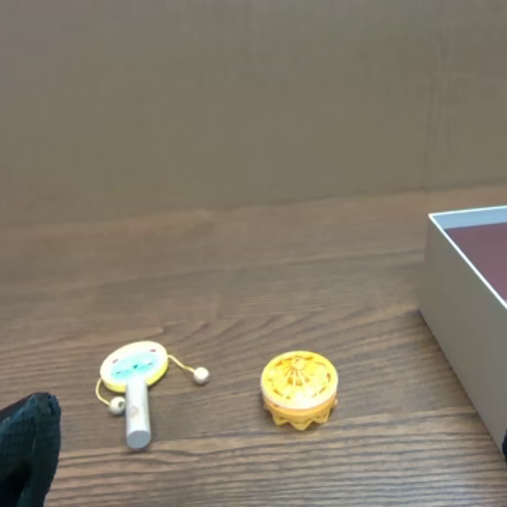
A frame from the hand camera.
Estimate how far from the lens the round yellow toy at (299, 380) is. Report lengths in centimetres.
Estimated at 30.5 centimetres.
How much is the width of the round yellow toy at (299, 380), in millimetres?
48 millimetres wide.
